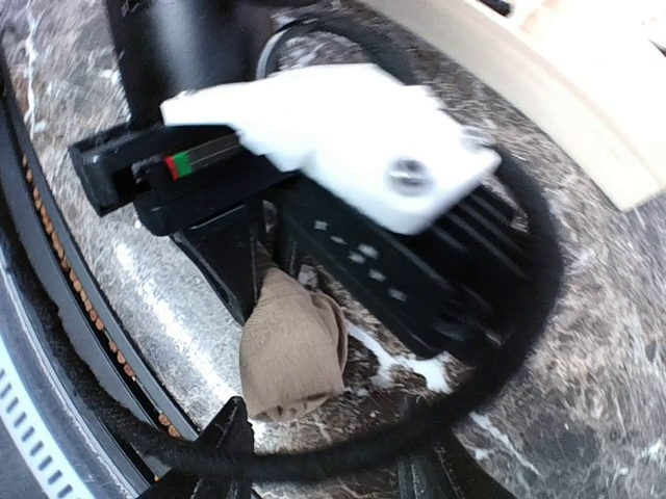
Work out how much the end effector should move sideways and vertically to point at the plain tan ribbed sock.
Needs 0.011 meters to the left and 0.001 meters up to point at the plain tan ribbed sock.
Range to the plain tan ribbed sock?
It's roughly 0.134 meters from the lens.
